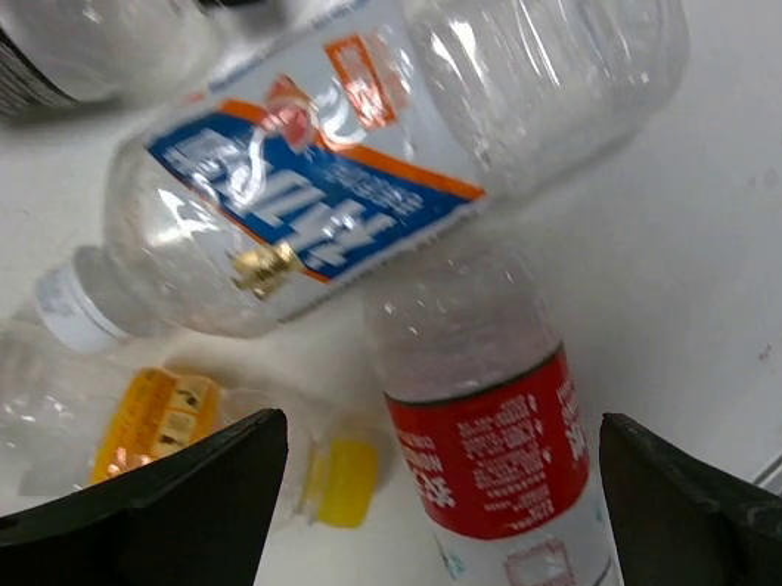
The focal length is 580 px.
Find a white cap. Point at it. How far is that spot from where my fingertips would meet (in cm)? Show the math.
Where the fingertips would meet: pixel (440, 425), depth: about 14.9 cm
White cap: pixel (74, 318), depth: about 17.6 cm
Ahead = object depth - fingertip depth = 17.6 - 14.9 = 2.7 cm
Right of the fingertips: about -11.3 cm
Down from the fingertips: about -3.0 cm
Total distance = sqrt(ahead^2 + right^2 + down^2) = sqrt(2.7^2 + (-11.3)^2 + (-3.0)^2) = 12.0 cm
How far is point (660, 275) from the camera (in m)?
0.230
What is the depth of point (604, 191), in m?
0.218
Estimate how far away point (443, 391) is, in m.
0.181
